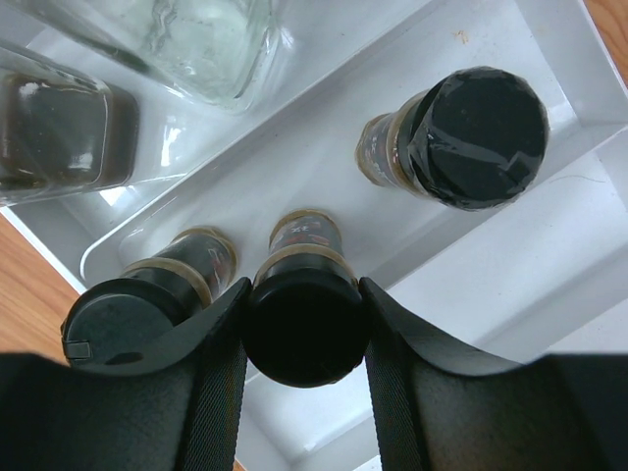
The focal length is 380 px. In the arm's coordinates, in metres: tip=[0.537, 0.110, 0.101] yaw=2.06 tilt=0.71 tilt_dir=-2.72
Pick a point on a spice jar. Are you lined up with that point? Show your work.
Spice jar: at (302, 335)
Where the gripper would land if it went straight down: (307, 285)
Gap right in the picture ~ -0.004 m
Gap up in the picture ~ -0.003 m
Picture right, in the arm's axes = (cos(yaw), sin(yaw)) = (cos(2.06), sin(2.06)) = (-0.470, 0.883)
Picture up, in the arm's axes = (-sin(yaw), cos(yaw)) = (-0.883, -0.470)
Move = gap right * picture right + gap up * picture up = -0.004 * (-0.470, 0.883) + (-0.003) * (-0.883, -0.470) = (0.005, -0.002) m
New position = tip + move = (0.537, 0.110) + (0.005, -0.002) = (0.542, 0.108) m
Length of the move = sqrt(0.005**2 + (-0.002)**2) = 0.005 m
Lined up (within 0.02 m)? 0.005 < 0.02, so yes
